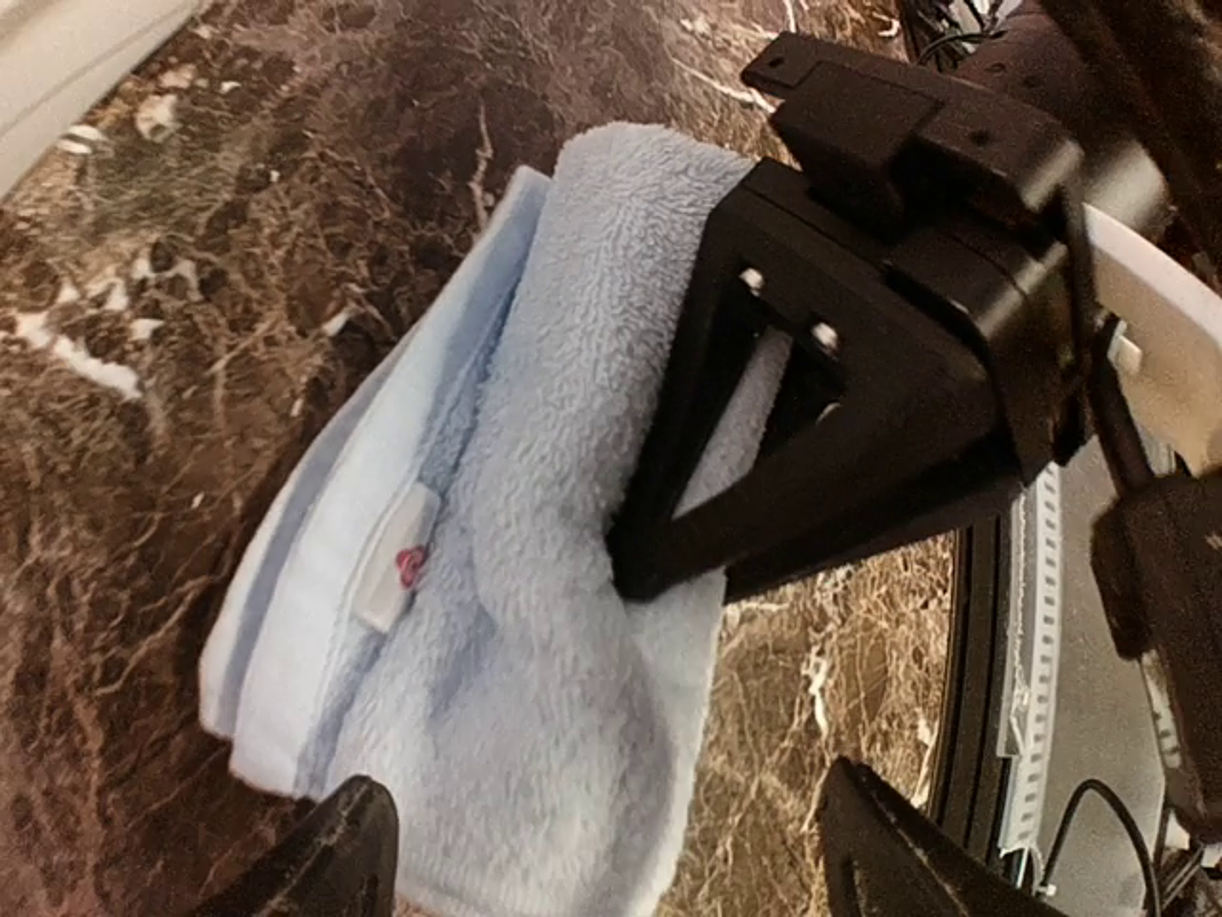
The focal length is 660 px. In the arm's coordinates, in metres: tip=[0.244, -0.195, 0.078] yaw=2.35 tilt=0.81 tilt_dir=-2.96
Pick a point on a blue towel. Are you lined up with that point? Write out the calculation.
Blue towel: pixel (524, 707)
Spot straight below the gripper: (536, 771)
Gap right in the image ≈ -0.001 m
Gap up in the image ≈ 0.013 m
Image right, in the arm's axes = (cos(yaw), sin(yaw)) = (cos(2.35), sin(2.35)) = (-0.703, 0.711)
Image up, in the arm's axes = (-sin(yaw), cos(yaw)) = (-0.711, -0.703)
Move = gap right × image right + gap up × image up = -0.001 × (-0.703, 0.711) + 0.013 × (-0.711, -0.703) = (-0.009, -0.010) m
Target = tip + move = (0.244, -0.195) + (-0.009, -0.010) = (0.235, -0.205) m
Distance to move = √((-0.009)² + (-0.010)²) = 0.013 m
Lined up (within 0.02 m)? 0.013 < 0.02, so yes
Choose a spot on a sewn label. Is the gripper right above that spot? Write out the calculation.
Sewn label: pixel (396, 558)
Spot straight below the gripper: (536, 771)
Gap right in the image ≈ -0.024 m
Gap up in the image ≈ 0.042 m
Image right, in the arm's axes = (cos(yaw), sin(yaw)) = (cos(2.35), sin(2.35)) = (-0.703, 0.711)
Image up, in the arm's axes = (-sin(yaw), cos(yaw)) = (-0.711, -0.703)
Move = gap right × image right + gap up × image up = -0.024 × (-0.703, 0.711) + 0.042 × (-0.711, -0.703) = (-0.013, -0.047) m
Target = tip + move = (0.244, -0.195) + (-0.013, -0.047) = (0.231, -0.242) m
Distance to move = √((-0.013)² + (-0.047)²) = 0.049 m
Lined up (within 0.02 m)? 0.049 ≥ 0.02, so no
